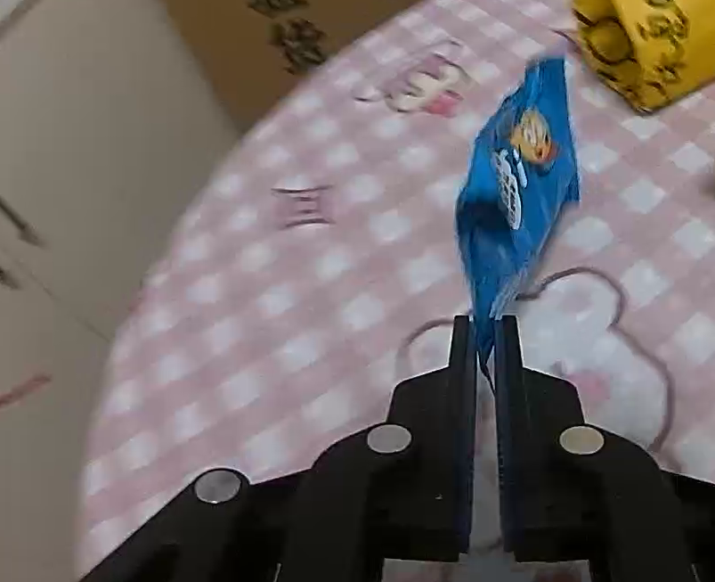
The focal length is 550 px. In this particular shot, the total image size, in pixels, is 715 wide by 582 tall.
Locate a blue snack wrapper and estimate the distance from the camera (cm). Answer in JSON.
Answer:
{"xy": [523, 172], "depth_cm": 13.9}

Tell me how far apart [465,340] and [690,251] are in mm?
82

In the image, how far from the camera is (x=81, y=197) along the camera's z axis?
75.2 cm

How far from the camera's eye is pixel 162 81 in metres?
0.872

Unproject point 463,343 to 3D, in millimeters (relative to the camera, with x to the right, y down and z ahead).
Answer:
(22, 11, 113)

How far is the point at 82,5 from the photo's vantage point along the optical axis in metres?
0.685

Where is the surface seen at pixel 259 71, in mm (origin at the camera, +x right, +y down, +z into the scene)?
(-185, -373, 906)

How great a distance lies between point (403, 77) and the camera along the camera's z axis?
23.4cm

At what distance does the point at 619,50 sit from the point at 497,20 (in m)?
0.084

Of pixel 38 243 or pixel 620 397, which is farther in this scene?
pixel 38 243

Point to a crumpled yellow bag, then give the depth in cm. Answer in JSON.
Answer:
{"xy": [686, 11], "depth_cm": 14.2}

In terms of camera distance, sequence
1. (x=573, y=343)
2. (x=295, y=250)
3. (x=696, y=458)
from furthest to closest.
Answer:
(x=295, y=250) > (x=573, y=343) > (x=696, y=458)

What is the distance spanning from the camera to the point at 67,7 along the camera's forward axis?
0.662 meters

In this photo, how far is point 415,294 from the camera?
6.74 inches

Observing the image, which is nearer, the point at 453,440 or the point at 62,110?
the point at 453,440

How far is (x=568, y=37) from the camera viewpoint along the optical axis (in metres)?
0.211

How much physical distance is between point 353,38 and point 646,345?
785 mm

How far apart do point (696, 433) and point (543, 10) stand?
0.679ft

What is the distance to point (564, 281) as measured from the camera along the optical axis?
15.3cm
